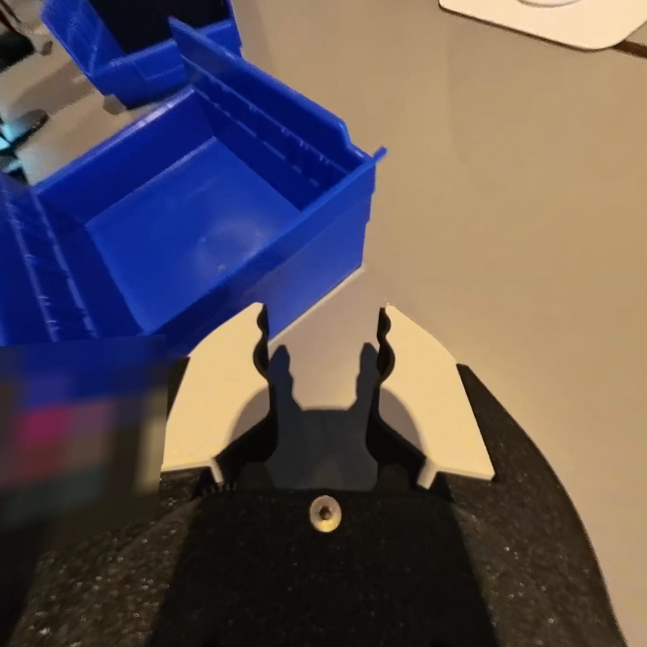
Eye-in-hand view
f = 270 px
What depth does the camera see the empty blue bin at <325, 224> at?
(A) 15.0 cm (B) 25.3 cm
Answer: (A) 15.0 cm
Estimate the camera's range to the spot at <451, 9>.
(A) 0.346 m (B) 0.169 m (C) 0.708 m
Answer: (A) 0.346 m
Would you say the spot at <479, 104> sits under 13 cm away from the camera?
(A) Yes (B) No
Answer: (B) No
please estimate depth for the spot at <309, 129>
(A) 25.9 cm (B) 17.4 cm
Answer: (B) 17.4 cm
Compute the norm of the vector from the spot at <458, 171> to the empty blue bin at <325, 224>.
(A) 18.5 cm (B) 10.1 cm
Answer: (A) 18.5 cm
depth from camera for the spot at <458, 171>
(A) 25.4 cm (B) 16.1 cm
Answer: (A) 25.4 cm
